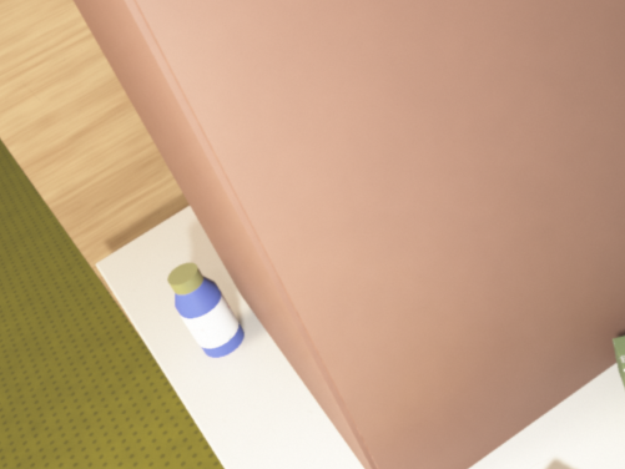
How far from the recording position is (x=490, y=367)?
563 mm

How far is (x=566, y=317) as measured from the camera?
57.6 centimetres

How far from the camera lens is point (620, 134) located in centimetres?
51.7

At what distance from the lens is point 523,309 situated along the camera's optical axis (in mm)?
552

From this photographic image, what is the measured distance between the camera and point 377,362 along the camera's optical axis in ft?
1.69

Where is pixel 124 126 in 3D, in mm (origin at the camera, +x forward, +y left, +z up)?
(1133, 255, 147)

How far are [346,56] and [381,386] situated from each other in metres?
0.22

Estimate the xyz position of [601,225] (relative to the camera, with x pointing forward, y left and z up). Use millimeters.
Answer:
(548, -199, 7)

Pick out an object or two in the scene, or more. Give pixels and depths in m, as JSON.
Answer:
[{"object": "bottle", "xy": [205, 311], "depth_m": 0.765}]

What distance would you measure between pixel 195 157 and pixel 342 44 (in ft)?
0.38

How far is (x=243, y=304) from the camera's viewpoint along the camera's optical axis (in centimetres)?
84.9

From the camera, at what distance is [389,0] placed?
0.41 metres

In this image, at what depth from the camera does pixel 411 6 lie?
0.41 metres
